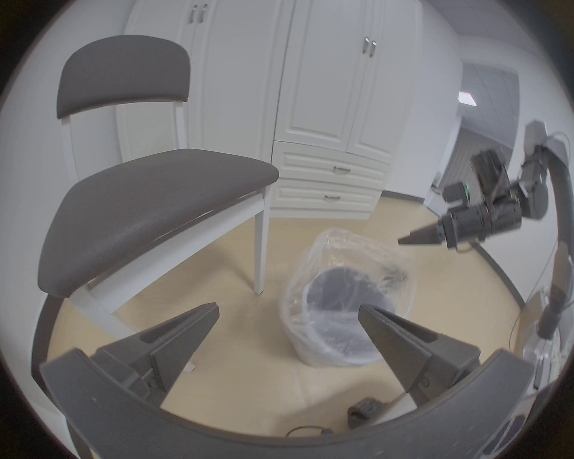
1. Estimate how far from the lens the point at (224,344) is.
14.5 inches
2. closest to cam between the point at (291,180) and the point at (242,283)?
the point at (242,283)
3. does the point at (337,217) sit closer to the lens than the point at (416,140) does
yes
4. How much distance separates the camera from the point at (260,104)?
21.8 inches
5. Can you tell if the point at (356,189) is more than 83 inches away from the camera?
no
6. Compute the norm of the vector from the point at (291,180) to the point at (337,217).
17.6 inches
